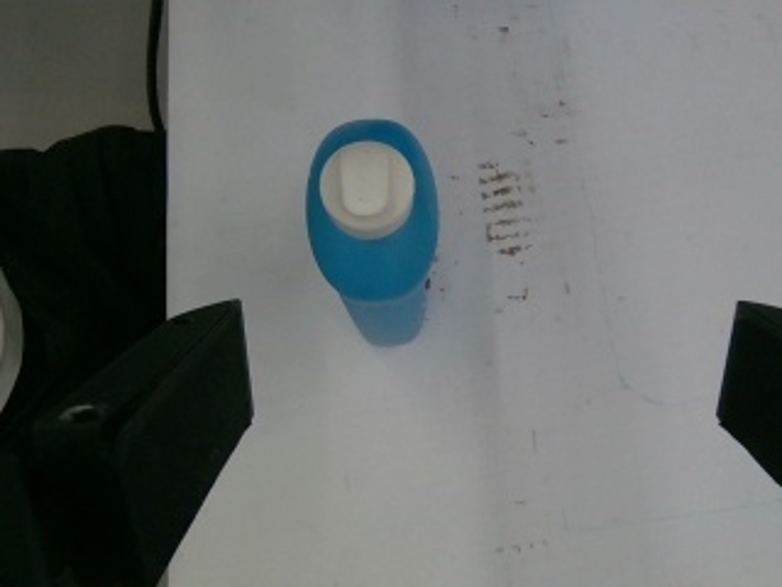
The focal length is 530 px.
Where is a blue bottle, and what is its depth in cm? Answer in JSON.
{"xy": [372, 201], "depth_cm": 17.5}
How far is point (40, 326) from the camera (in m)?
0.444
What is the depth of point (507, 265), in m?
0.376
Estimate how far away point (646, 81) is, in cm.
41.2
